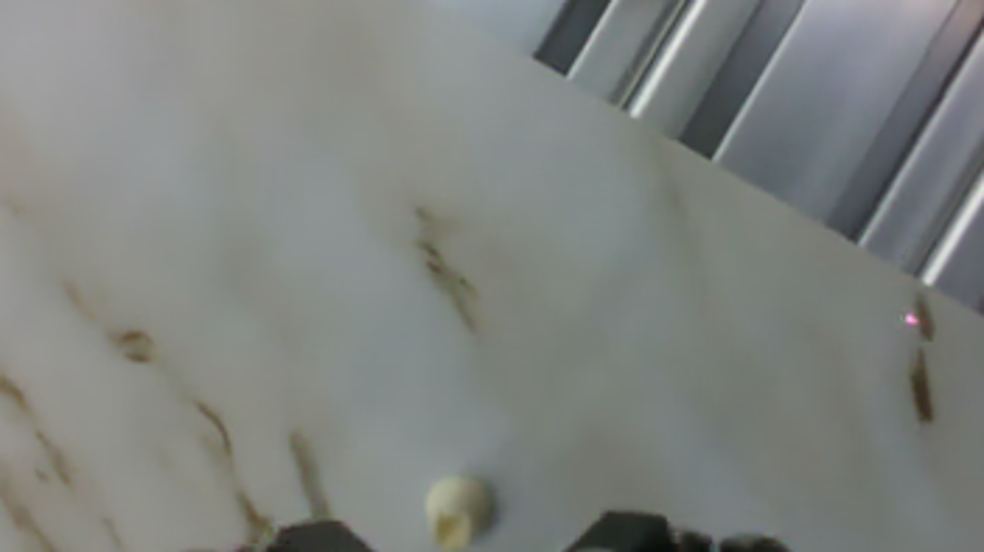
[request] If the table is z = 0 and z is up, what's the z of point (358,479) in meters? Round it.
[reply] 0.00 m
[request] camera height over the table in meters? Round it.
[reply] 0.30 m
